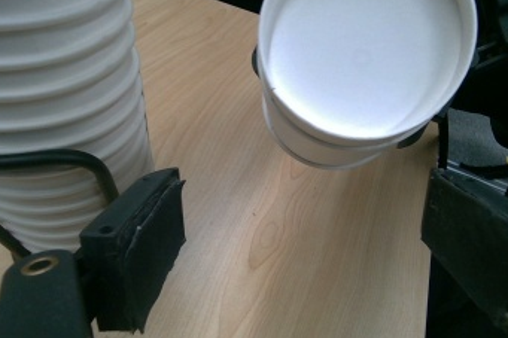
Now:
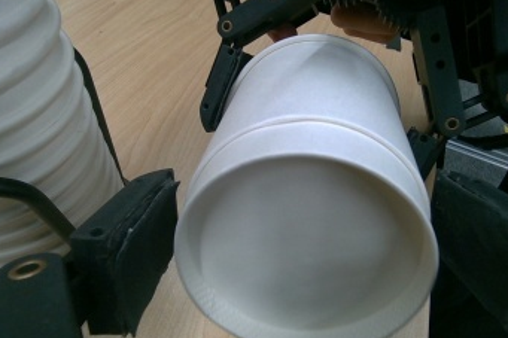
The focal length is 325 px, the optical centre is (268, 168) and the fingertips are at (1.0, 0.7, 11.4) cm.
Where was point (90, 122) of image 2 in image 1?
[141, 119]
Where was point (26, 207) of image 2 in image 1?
[93, 180]
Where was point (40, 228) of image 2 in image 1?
[100, 201]
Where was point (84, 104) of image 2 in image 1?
[139, 105]
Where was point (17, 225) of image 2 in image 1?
[81, 196]
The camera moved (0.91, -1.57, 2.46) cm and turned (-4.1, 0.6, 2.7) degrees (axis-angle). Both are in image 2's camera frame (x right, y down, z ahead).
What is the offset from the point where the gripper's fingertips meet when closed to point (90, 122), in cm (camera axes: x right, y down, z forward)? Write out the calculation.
Same point in image 1: (141, 119)
Lens distortion: small
Without the rotation = (141, 119) rotated by (4.1, -0.6, -2.7) degrees = (133, 101)
Disparity in x = 133 - 90 = 43 px
Pixels from centre = 133 - 268 = -135 px
Depth = (focal length * move right - pixels from centre * move ahead) / disparity = (325 * 0.91 - (-135) * 2.46) / 43 = (295.75 - (-332.1)) / 43 = 627.85 / 43 = 14.6 cm
Right of the camera = (x - centre x) * depth / focal length = (90 - 268) * 14.6 / 325 = -8.0 cm
Down from the camera = (y - centre y) * depth / focal length = (122 - 168) * 14.6 / 325 = -2.1 cm
Offset = (right, down, depth) - fingertips = (-8.0, -2.1, 14.6) - (1.0, 0.7, 11.4) = (-9.0, -2.8, 3.2) cm
Would closing now pinch that exact spot? no
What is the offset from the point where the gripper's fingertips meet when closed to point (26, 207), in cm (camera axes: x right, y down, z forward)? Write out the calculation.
Same point in image 1: (93, 180)
Lens distortion: small
Without the rotation = (93, 180) rotated by (4.1, -0.6, -2.7) degrees = (89, 165)
Disparity in x = 89 - 26 = 63 px
Pixels from centre = 89 - 268 = -179 px
Depth = (focal length * move right - pixels from centre * move ahead) / disparity = (325 * 0.91 - (-179) * 2.46) / 63 = (295.75 - (-440.34)) / 63 = 736.09 / 63 = 11.7 cm
Right of the camera ≈ -8.9 cm
Down from the camera ≈ 1.4 cm
Offset = (right, down, depth) - fingertips = (-8.9, 1.4, 11.7) - (1.0, 0.7, 11.4) = (-9.9, 0.7, 0.3) cm
Would closing now pinch that exact spot? no
